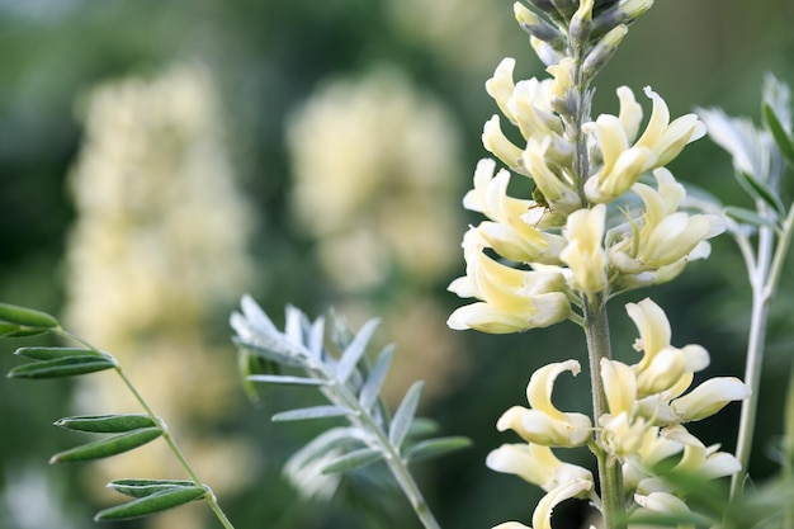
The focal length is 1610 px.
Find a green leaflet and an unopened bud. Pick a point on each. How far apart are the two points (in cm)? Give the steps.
Green leaflet: pixel (108, 445), depth: about 23.8 cm
Unopened bud: pixel (603, 51), depth: about 24.2 cm
Gap in the image plane: about 9.4 cm
Depth gap = 24.2 - 23.8 = 0.4 cm
Straight-line distance = sqrt(gap in the image plane^2 + depth gap^2) = sqrt(9.4^2 + 0.4^2) = 9.4 cm
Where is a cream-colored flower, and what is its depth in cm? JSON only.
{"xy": [506, 293], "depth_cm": 24.3}
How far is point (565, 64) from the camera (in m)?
0.241
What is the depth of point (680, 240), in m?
0.235
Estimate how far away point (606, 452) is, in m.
0.234
